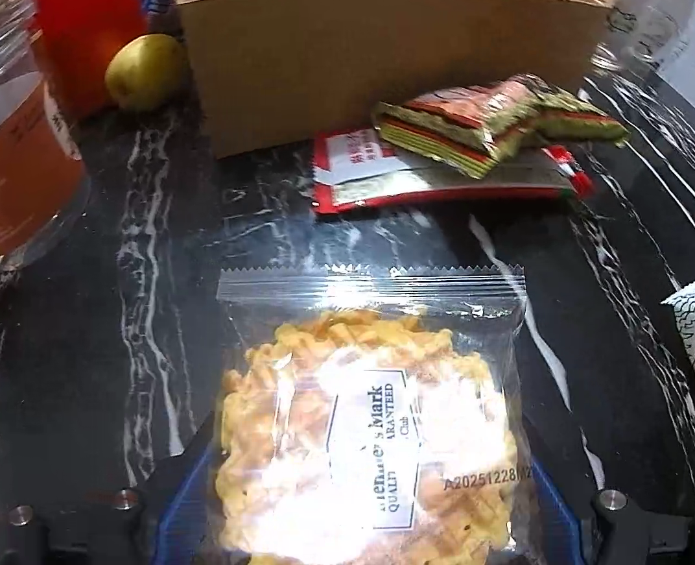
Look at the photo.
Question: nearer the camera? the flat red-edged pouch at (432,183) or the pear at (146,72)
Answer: The flat red-edged pouch, I think.

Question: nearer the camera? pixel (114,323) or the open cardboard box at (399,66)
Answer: Pixel (114,323), I think.

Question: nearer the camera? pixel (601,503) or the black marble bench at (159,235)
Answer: Pixel (601,503), I think.

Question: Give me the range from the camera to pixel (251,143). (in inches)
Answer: That's 8in.

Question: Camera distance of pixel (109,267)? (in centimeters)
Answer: Estimated at 16cm.

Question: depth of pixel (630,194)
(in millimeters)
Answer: About 184mm from the camera.

